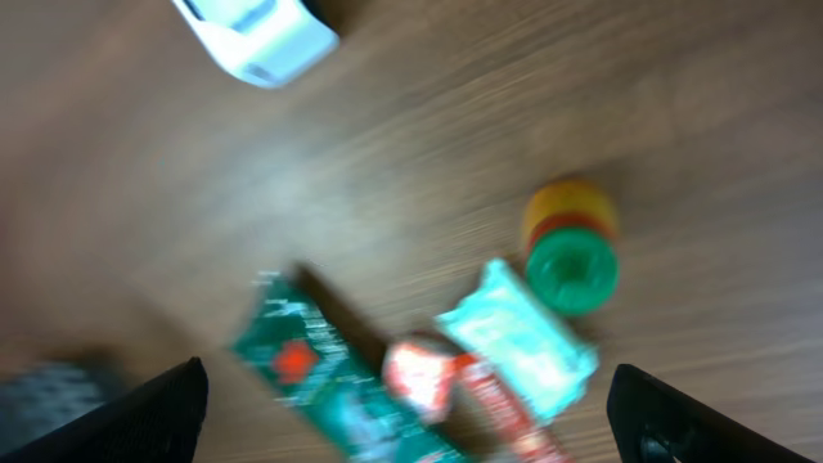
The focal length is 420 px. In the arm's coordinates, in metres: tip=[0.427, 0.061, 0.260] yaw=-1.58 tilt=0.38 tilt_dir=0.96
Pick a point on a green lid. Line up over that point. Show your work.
Green lid: pixel (572, 272)
Spot straight below the gripper: (512, 204)
Offset right in the image ≈ 0.045 m
Offset up in the image ≈ -0.024 m
Image right, in the arm's axes = (cos(yaw), sin(yaw)) = (cos(-1.58), sin(-1.58)) = (-0.009, -1.000)
Image up, in the arm's axes = (-sin(yaw), cos(yaw)) = (1.000, -0.009)
Move = offset right × image right + offset up × image up = 0.045 × (-0.009, -1.000) + (-0.024) × (1.000, -0.009) = (-0.024, -0.045) m
Target = tip + move = (0.427, 0.061) + (-0.024, -0.045) = (0.403, 0.016) m
Distance to move = √((-0.024)² + (-0.045)²) = 0.051 m
Lined up before the move (within 0.02 m)? 0.051 ≥ 0.02, so no
